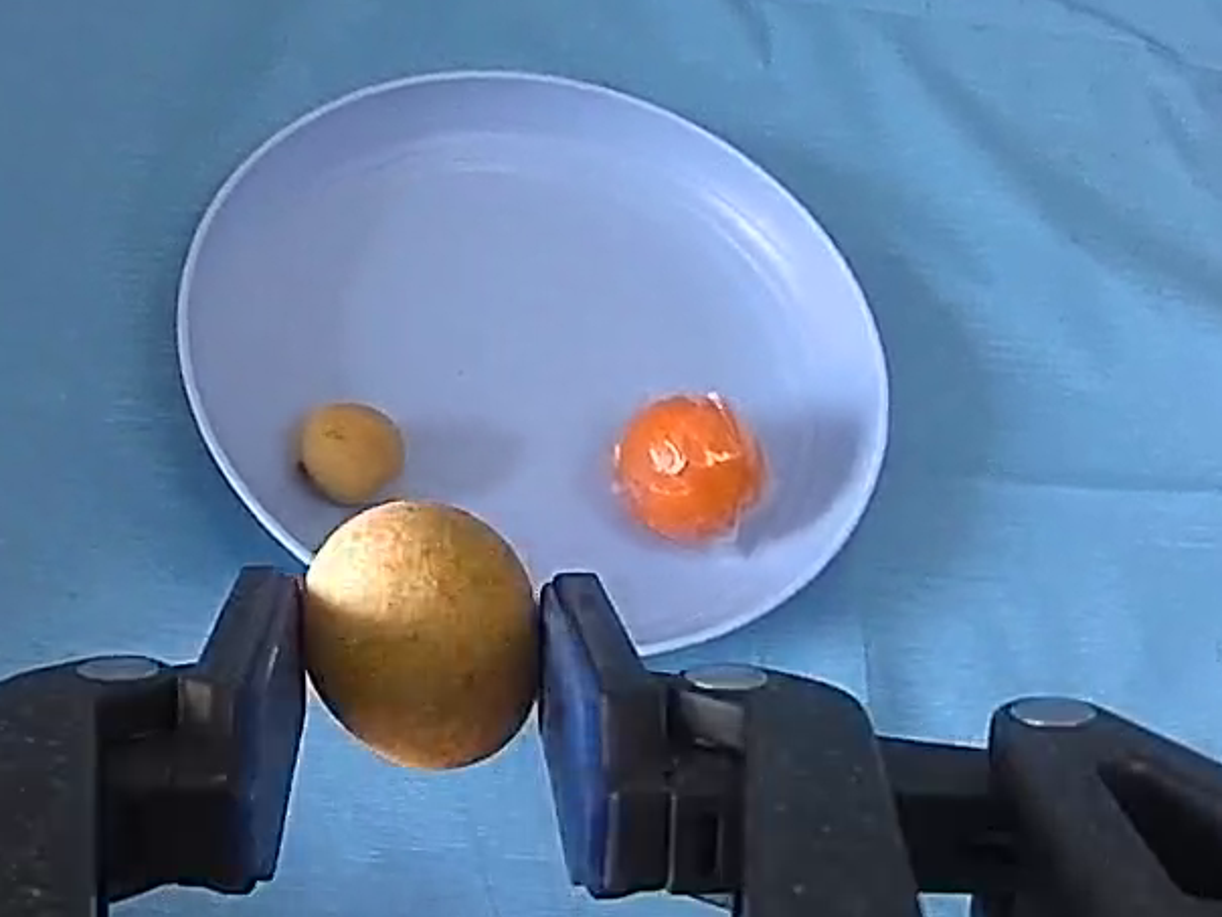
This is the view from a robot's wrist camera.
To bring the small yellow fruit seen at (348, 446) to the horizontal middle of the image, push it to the right.
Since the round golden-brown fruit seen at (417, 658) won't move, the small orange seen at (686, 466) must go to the left in the image to meet it.
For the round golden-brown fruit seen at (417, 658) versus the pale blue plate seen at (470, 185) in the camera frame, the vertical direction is down.
